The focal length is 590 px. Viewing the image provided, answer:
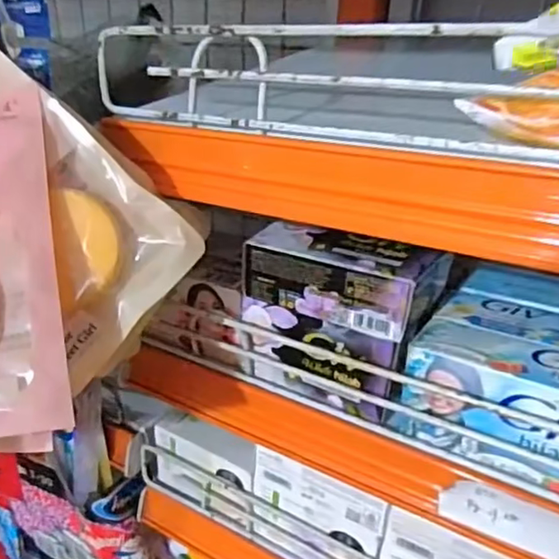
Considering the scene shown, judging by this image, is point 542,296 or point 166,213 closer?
point 166,213

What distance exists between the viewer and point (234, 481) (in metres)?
0.430

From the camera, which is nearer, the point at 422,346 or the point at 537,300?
the point at 422,346

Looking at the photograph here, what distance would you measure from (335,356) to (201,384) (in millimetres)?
103

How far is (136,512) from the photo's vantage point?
0.479 m

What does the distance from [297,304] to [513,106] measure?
132 millimetres

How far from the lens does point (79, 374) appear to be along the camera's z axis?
0.283m

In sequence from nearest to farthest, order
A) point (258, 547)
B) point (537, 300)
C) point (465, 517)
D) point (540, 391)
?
point (540, 391), point (465, 517), point (537, 300), point (258, 547)

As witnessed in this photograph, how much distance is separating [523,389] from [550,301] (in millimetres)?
77

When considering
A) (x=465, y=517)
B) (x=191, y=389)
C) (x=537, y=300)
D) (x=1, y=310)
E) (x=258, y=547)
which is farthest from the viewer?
(x=258, y=547)

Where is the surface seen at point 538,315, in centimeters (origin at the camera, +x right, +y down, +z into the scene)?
(12.7, 2.2, 34.1)

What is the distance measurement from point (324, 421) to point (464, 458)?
7.5 cm

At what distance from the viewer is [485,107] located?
0.260m

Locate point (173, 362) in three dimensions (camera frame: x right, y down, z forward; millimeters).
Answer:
(-74, 58, 401)

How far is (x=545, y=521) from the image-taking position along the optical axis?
0.304 m

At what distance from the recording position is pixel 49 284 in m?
0.255

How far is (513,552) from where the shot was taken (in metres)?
0.316

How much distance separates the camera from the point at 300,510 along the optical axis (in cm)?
40.8

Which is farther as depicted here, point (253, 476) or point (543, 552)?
point (253, 476)

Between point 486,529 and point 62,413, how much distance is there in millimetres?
221

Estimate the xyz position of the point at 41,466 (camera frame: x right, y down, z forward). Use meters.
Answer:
(-0.205, 0.162, 0.468)

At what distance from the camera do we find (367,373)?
330 millimetres
